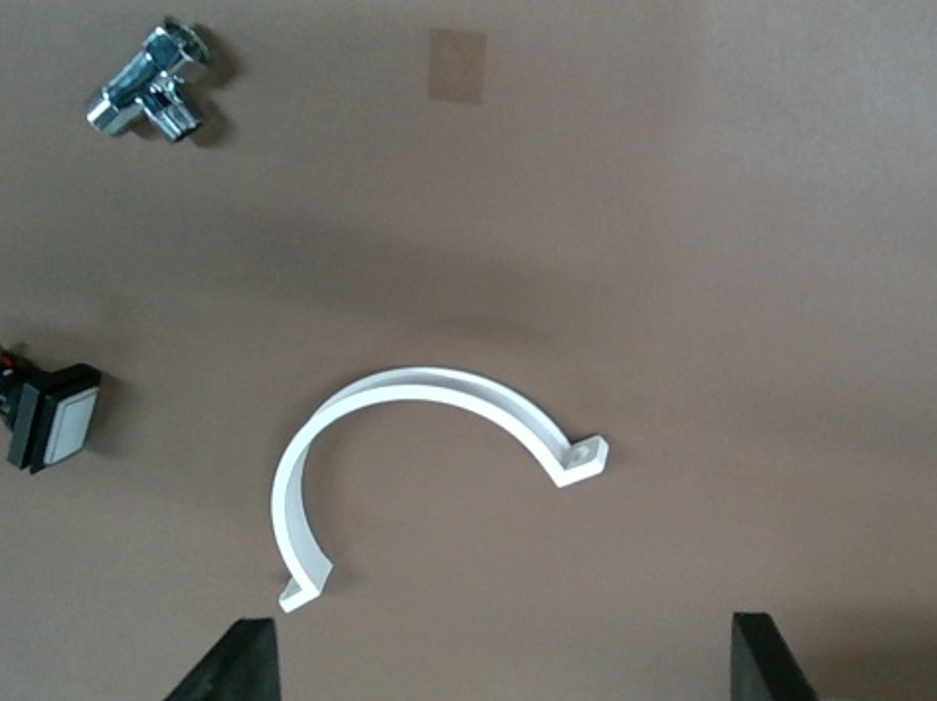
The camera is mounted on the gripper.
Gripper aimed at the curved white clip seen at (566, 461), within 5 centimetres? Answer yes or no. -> Yes.
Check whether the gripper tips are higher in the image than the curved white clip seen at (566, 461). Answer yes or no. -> No.
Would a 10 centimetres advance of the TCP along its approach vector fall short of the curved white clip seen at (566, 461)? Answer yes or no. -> Yes.
